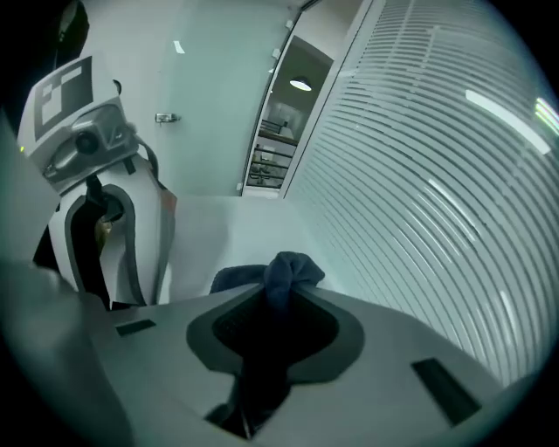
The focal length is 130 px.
Query: I wonder if the spot at pixel 288,99 is further away from the camera than the cloth at 293,269. Return a boolean.
Result: True
Query: What's the camera depth reading for the spot at pixel 219,208 in inches? No need to be exact. Digits only.
Result: 8
Query: Work out how far the spot at pixel 295,130 is from the camera's viewpoint. Give it in inches. No need to be exact. Digits only.
Result: 98
Query: What's the range from the camera to the spot at pixel 367,241 in inches? No need to be exact. Digits only.
Result: 12
